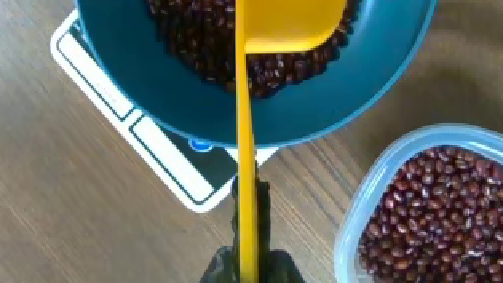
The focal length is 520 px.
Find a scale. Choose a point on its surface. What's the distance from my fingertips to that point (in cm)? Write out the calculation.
Where the fingertips would meet: pixel (259, 276), depth: about 9.5 cm
Scale: pixel (192, 165), depth: about 32.7 cm
Forward = object depth - fingertip depth = 32.7 - 9.5 = 23.2 cm
Right of the fingertips: about -4.3 cm
Down from the fingertips: about 1.5 cm
Total distance = sqrt(forward^2 + right^2 + down^2) = sqrt(23.2^2 + (-4.3)^2 + 1.5^2) = 23.6 cm
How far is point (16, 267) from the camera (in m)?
0.366
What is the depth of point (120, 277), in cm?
35.5
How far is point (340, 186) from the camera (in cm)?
33.2
